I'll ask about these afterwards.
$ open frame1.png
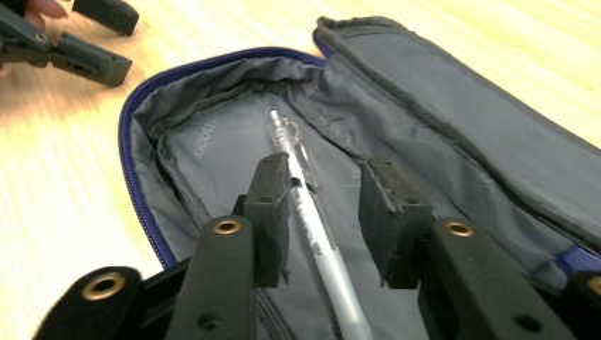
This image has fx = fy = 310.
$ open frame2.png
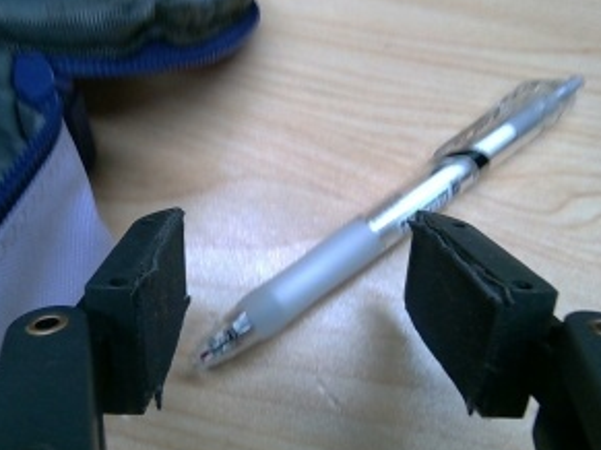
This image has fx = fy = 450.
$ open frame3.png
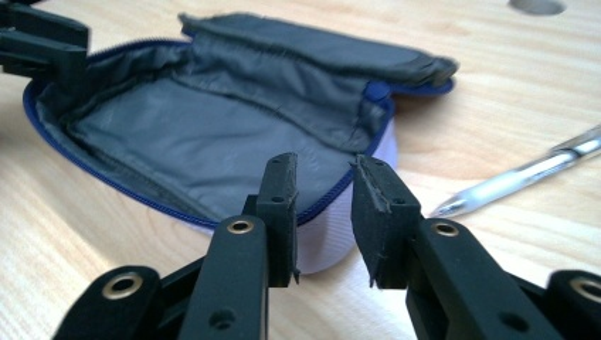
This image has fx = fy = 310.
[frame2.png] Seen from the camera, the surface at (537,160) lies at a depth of 5.8 inches.
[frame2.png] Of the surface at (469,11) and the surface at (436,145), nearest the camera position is the surface at (436,145).
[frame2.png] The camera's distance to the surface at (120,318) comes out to 2.5 inches.
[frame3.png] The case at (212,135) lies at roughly 7.9 inches from the camera.
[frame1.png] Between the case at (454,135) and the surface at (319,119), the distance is 3.0 inches.
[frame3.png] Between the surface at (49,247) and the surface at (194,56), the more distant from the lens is the surface at (194,56).
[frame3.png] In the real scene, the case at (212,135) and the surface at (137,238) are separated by 3.0 inches, point to point.
